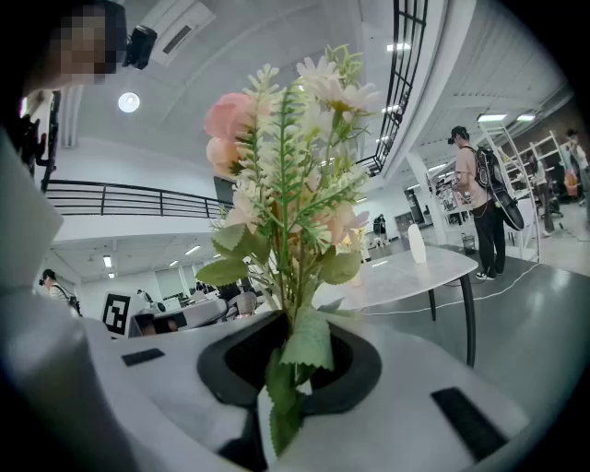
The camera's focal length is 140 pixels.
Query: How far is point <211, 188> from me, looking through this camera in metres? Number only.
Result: 4.29
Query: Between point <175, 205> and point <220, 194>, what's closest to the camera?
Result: point <175, 205>
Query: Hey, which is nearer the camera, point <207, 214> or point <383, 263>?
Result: point <383, 263>
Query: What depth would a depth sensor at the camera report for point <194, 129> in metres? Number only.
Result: 3.13
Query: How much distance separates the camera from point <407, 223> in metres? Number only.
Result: 4.61
